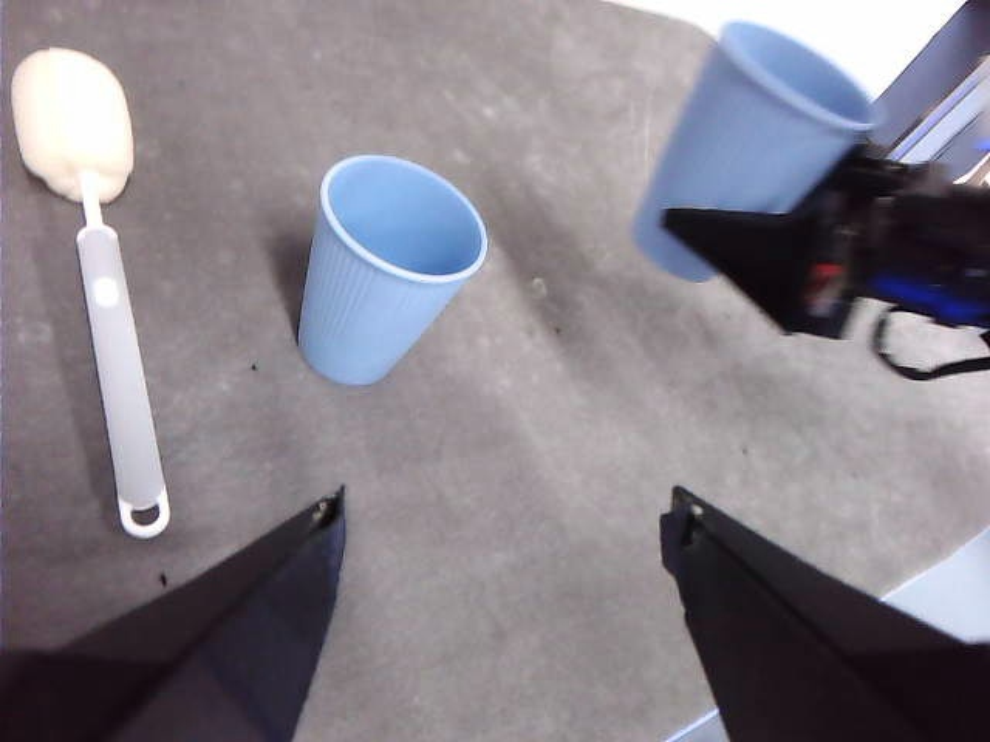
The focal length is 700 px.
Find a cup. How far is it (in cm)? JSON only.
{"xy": [399, 240], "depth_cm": 39.1}
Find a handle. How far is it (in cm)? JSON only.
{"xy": [139, 475], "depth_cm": 30.4}
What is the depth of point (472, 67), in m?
0.674
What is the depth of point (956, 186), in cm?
31.2
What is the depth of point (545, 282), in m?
0.532
